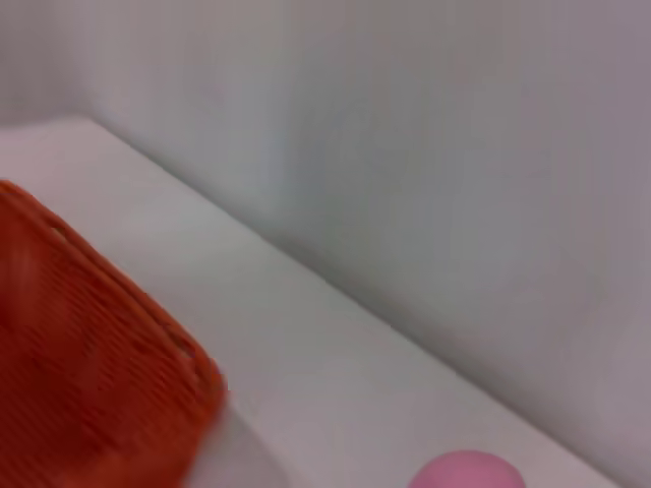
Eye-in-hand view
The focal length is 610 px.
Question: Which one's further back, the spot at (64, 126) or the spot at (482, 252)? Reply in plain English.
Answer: The spot at (64, 126) lies farther out.

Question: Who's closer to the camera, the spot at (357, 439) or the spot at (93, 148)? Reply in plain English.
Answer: The spot at (357, 439).

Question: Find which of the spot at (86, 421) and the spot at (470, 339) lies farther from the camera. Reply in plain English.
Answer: The more distant is the spot at (470, 339).

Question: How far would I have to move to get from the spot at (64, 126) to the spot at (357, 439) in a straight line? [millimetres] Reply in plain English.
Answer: The distance is about 564 millimetres.

